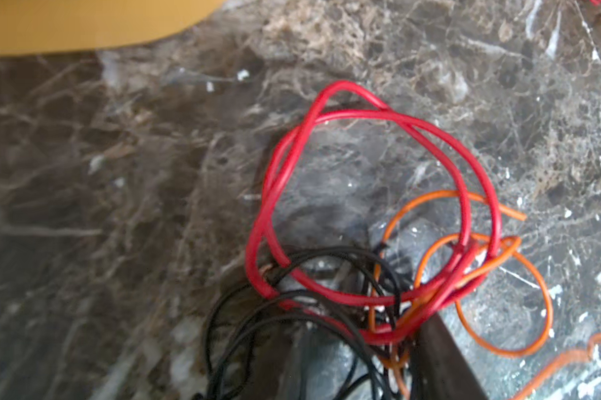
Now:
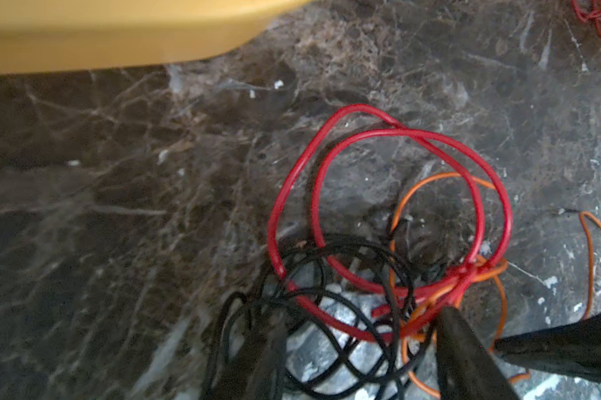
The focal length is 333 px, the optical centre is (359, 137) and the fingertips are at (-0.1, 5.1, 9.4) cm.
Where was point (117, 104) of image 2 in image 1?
[34, 100]
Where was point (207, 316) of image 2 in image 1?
[155, 353]
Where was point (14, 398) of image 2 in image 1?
out of view
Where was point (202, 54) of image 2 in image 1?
[144, 36]
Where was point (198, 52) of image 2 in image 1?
[138, 33]
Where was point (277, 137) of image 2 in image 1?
[242, 138]
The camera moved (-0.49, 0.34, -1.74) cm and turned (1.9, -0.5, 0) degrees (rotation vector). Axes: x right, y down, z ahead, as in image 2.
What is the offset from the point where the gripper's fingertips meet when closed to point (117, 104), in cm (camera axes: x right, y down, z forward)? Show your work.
Match in image 1: (34, 100)
Lens distortion: small
With the camera's turn undone = (34, 100) rotated by (-1.9, 0.5, 0) degrees = (41, 111)
Disparity in x = 41 - 117 = -76 px
Pixels from centre = 41 - 359 = -318 px
Depth = (focal length * move right - pixels from centre * move ahead) / disparity = (333 * (-0.49) - (-318) * (-1.74)) / (-76) = (-163.17 - 553.32) / (-76) = -716.49 / (-76) = 9.4 cm
Right of the camera = (x - centre x) * depth / focal length = (117 - 359) * 9.4 / 333 = -6.8 cm
Down from the camera = (y - centre y) * depth / focal length = (104 - 137) * 9.4 / 333 = -0.9 cm
From the fingertips = (right, down, depth) - fingertips = (-6.8, -0.9, 9.4) - (-0.1, 5.1, 9.4) = (-6.7, -6.0, 0.0) cm
Between the fingers? no
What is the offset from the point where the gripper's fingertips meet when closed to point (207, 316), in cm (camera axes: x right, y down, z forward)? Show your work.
Match in image 1: (155, 353)
Lens distortion: small
With the camera's turn undone = (155, 353) rotated by (-1.9, 0.5, 0) degrees = (154, 368)
Disparity in x = 154 - 207 = -53 px
Pixels from centre = 154 - 359 = -205 px
Depth = (focal length * move right - pixels from centre * move ahead) / disparity = (333 * (-0.49) - (-205) * (-1.74)) / (-53) = (-163.17 - 356.7) / (-53) = -519.87 / (-53) = 9.8 cm
Right of the camera: about -4.5 cm
Down from the camera: about 4.9 cm
From the fingertips = (right, down, depth) - fingertips = (-4.5, 4.9, 9.8) - (-0.1, 5.1, 9.4) = (-4.4, -0.2, 0.4) cm
Between the fingers? maybe
